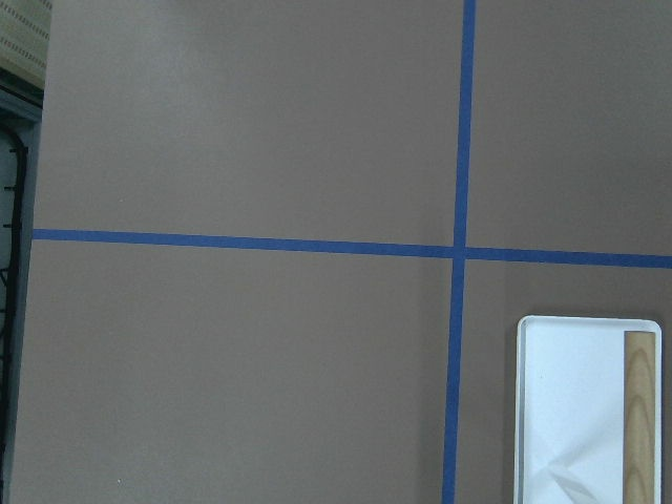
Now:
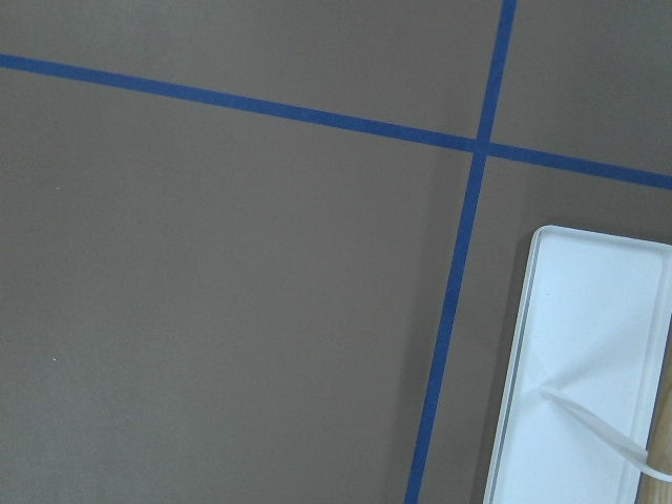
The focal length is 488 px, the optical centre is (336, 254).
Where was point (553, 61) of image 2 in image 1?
[510, 171]
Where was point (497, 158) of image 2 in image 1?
[474, 260]
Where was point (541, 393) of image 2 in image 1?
[549, 472]
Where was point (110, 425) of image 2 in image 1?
out of view
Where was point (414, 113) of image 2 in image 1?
[395, 232]
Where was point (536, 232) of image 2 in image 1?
[520, 322]
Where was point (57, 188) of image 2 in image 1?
[109, 332]
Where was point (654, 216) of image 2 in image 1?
[628, 294]
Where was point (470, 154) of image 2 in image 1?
[450, 260]
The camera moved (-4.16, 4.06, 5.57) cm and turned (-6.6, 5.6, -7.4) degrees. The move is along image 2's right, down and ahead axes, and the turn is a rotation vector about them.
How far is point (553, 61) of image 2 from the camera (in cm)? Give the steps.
Match in image 1: (510, 171)
Lens distortion: small
Corrected for the turn = (510, 171) rotated by (6.6, -5.6, 7.4) degrees = (474, 136)
Parallax in x = 474 - 553 = -79 px
Pixels from centre = 474 - 336 = 138 px
Depth = (focal length * move right - pixels from centre * move ahead) / parallax = (488 * (-4.16) - 138 * 5.57) / (-79) = (-2030.08 - 768.66) / (-79) = -2798.74 / (-79) = 35.4 cm
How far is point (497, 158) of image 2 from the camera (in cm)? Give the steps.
Match in image 1: (474, 260)
Lens distortion: small
Corrected for the turn = (474, 260) rotated by (6.6, -5.6, 7.4) degrees = (426, 219)
Parallax in x = 426 - 497 = -71 px
Pixels from centre = 426 - 336 = 90 px
Depth = (focal length * move right - pixels from centre * move ahead) / parallax = (488 * (-4.16) - 90 * 5.57) / (-71) = (-2030.08 - 501.3) / (-71) = -2531.38 / (-71) = 35.7 cm
